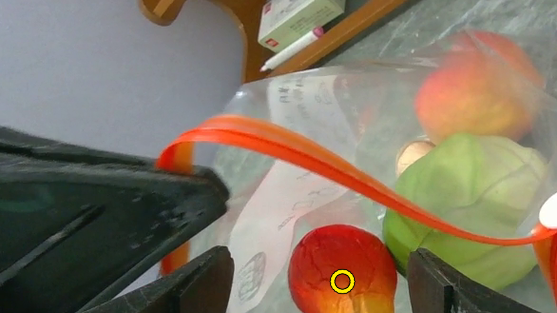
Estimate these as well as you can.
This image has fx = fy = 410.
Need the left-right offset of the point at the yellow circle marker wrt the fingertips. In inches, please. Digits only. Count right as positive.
+0.4
